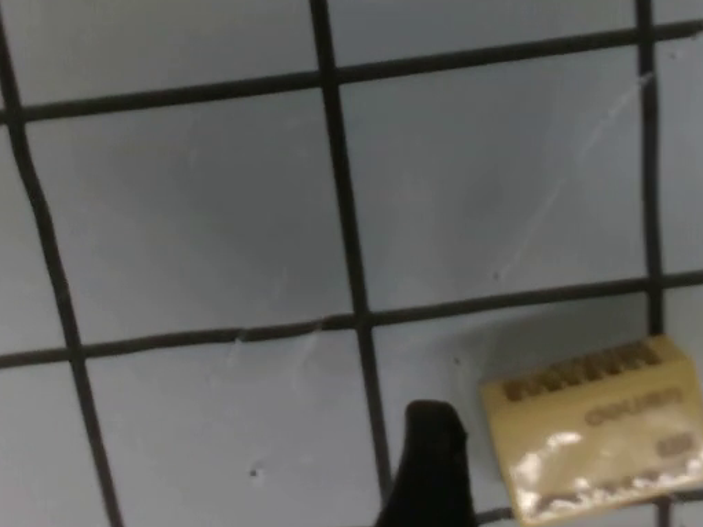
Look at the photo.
The distance from the surface at (491, 357) to the surface at (345, 76) is 0.055 m.
The distance between the lens and the surface at (491, 357) is 0.148 m.
Looking through the camera, the surface at (306, 263) is about 0.143 m away.
From the lens, the surface at (345, 76) is about 0.135 m away.
The surface at (531, 123) is at a depth of 0.138 m.
